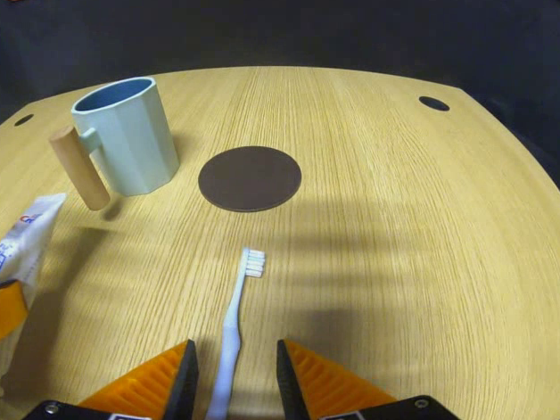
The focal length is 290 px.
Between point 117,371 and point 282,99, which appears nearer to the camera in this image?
point 117,371

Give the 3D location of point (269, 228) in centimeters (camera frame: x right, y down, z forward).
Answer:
(-0.7, 1.6, 21.1)

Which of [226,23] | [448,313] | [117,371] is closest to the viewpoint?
[117,371]

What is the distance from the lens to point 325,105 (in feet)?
1.178

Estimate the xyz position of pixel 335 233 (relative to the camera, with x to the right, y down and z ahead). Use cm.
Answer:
(4.2, 1.9, 20.8)

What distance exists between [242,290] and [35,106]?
0.771 metres

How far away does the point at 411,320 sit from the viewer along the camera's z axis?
0.157m

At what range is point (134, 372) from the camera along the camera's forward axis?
92mm

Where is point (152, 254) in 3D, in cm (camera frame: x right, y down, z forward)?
(-9.4, 3.7, 19.2)

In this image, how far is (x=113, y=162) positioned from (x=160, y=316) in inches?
5.85

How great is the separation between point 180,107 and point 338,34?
326 mm

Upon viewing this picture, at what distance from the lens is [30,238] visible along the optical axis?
0.120 m

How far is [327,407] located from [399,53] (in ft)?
1.918

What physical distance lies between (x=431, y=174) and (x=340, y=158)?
99 millimetres

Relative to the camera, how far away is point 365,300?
0.169 metres

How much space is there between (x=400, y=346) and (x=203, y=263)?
14.7 cm

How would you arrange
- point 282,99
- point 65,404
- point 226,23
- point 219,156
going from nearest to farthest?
1. point 65,404
2. point 219,156
3. point 282,99
4. point 226,23

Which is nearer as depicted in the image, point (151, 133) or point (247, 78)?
point (151, 133)

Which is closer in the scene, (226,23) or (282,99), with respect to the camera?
(282,99)

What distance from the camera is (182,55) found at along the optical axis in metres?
0.470

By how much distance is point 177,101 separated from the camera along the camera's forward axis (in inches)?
15.06

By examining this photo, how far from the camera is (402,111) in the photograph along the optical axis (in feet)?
1.175

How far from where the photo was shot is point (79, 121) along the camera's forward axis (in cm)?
17.5
